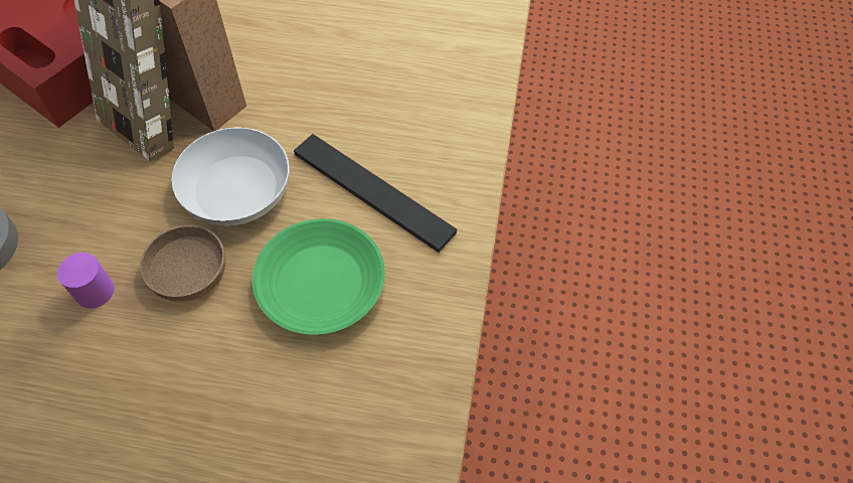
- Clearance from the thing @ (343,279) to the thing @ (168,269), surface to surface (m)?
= 0.033
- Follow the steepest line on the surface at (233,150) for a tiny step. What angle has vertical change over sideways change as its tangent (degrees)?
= 42
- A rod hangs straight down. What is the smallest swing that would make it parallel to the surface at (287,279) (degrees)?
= 90
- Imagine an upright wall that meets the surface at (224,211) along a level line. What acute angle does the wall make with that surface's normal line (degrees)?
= 0
